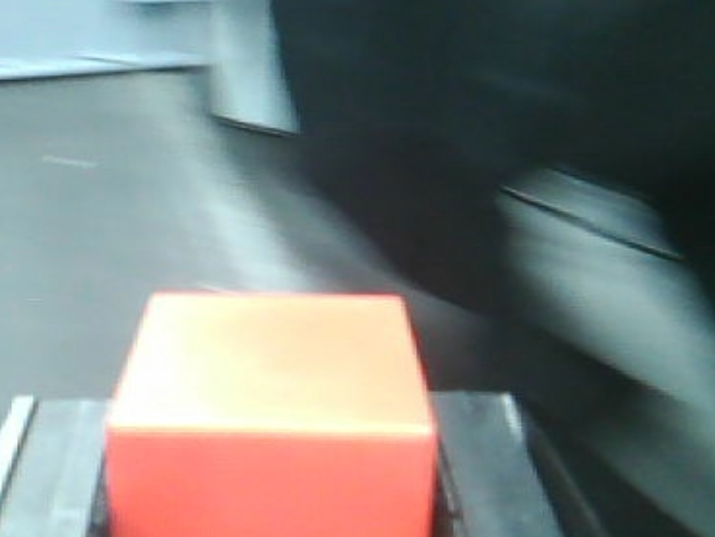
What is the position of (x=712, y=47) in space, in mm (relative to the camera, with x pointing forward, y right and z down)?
(255, 90, -57)

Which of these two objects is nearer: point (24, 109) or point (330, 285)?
point (330, 285)

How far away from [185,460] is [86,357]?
45.0 cm

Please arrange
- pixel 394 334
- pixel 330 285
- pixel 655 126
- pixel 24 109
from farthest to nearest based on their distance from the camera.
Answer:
1. pixel 24 109
2. pixel 330 285
3. pixel 655 126
4. pixel 394 334

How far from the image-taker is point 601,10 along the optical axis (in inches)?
10.36

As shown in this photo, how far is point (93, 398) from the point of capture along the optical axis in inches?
19.30

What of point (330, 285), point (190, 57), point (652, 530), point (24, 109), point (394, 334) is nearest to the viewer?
point (652, 530)

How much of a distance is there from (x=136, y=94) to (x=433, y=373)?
52.0 cm

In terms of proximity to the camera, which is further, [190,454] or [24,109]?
[24,109]

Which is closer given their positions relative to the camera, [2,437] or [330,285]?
[2,437]

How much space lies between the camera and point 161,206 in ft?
2.23

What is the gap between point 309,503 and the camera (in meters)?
0.09

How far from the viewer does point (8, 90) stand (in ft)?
2.75

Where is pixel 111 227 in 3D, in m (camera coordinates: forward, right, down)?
(0.646, -0.169, -0.028)

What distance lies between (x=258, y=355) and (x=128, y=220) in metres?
0.58

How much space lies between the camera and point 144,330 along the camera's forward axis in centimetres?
10.8

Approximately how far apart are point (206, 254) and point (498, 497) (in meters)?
0.55

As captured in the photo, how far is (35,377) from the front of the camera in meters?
0.50

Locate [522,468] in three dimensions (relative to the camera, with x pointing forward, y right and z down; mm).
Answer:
(94, 15, 19)

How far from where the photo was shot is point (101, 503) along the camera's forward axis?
0.09 m

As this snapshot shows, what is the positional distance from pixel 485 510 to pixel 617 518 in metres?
0.01

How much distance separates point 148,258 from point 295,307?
0.52m

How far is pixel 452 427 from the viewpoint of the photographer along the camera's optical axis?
9.9 centimetres
